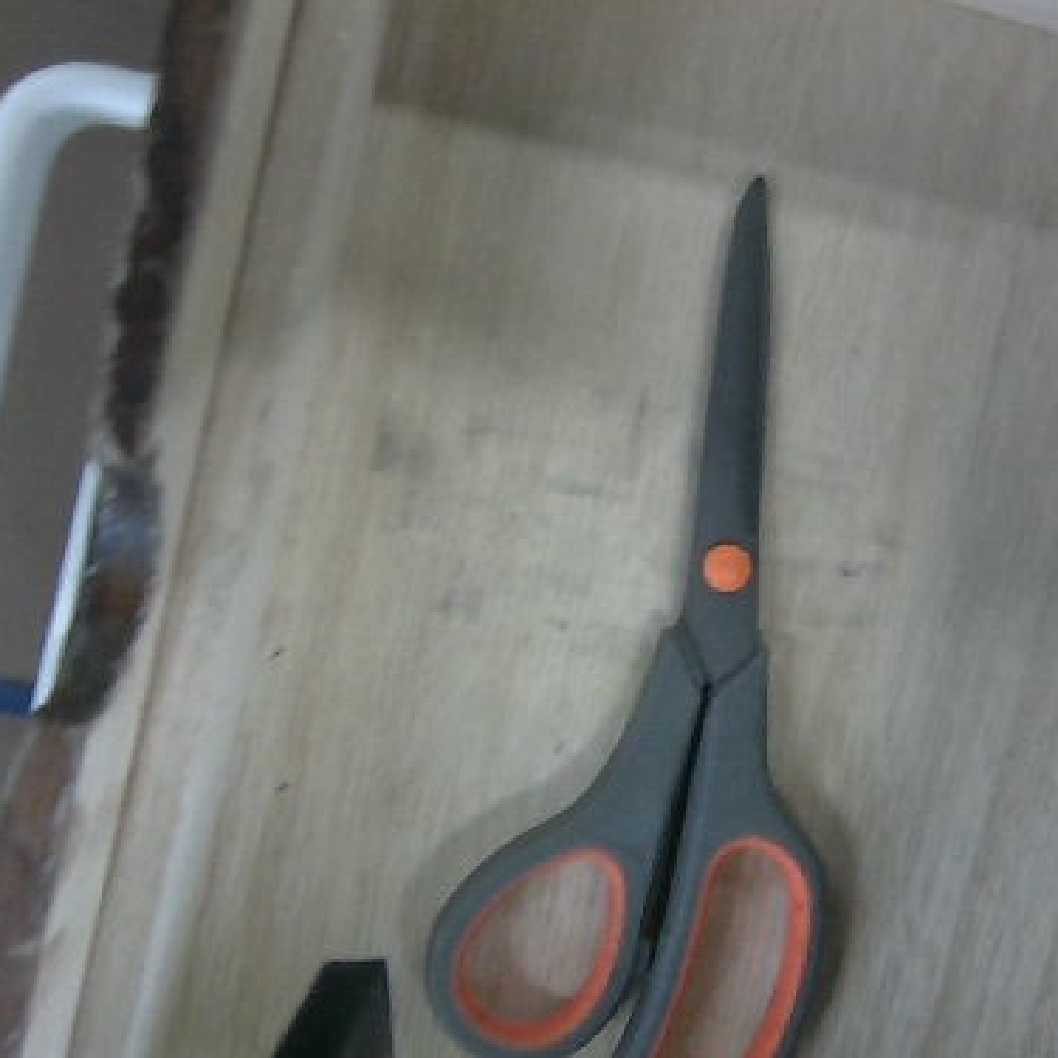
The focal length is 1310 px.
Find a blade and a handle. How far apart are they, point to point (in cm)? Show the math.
Blade: pixel (729, 500), depth: about 27.0 cm
Handle: pixel (740, 839), depth: about 26.6 cm
Gap across the image: about 6.9 cm
Depth gap = 27.0 - 26.6 = 0.4 cm
Straight-line distance = sqrt(gap across the image^2 + depth gap^2) = sqrt(6.9^2 + 0.4^2) = 6.9 cm
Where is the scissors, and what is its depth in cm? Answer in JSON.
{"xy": [678, 819], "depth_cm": 26.9}
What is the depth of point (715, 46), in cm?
27.1
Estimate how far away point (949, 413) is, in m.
0.28
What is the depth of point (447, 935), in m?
0.27
